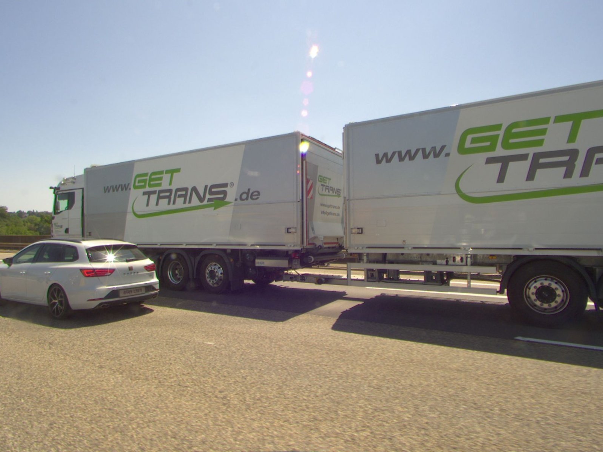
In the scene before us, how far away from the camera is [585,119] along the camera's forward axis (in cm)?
573

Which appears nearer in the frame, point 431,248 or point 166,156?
point 431,248

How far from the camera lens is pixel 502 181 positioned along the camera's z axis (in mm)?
6206

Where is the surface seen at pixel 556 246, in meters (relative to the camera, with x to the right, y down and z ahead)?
(3.90, 0.30, 5.83)

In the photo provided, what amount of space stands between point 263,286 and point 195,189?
10.8ft

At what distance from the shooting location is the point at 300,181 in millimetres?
8194

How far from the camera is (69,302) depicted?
6.30 metres

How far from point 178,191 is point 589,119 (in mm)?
8709

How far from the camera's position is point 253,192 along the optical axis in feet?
28.5

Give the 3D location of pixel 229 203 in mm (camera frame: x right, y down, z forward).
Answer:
(-1786, -527, 9053)

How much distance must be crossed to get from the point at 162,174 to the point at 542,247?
9.02m

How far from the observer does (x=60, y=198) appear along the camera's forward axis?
1298cm

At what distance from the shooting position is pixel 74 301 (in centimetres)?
626

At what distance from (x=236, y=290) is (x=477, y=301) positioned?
5664 millimetres

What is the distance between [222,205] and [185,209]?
1.30 metres

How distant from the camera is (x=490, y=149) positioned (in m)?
6.31

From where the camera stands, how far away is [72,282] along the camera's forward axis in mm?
6364

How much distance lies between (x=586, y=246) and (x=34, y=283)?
9.51 metres

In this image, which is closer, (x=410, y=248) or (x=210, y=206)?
(x=410, y=248)

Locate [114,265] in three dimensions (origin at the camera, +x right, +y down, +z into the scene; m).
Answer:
(-3.37, 0.69, 6.51)

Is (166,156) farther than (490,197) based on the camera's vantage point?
Yes

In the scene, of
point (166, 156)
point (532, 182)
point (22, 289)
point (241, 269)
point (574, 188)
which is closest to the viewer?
point (574, 188)

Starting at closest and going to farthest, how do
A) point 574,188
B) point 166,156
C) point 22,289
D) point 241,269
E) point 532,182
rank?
point 574,188
point 532,182
point 22,289
point 241,269
point 166,156
